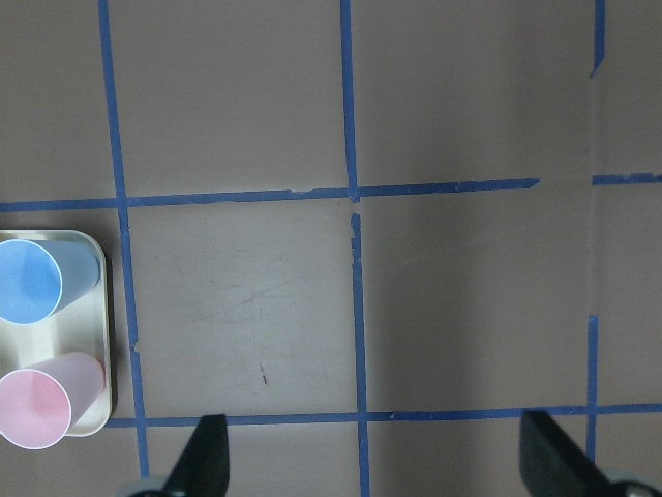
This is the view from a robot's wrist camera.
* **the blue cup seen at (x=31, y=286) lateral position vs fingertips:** 31.5 cm left.
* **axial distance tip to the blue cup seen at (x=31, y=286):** 31.2 cm.
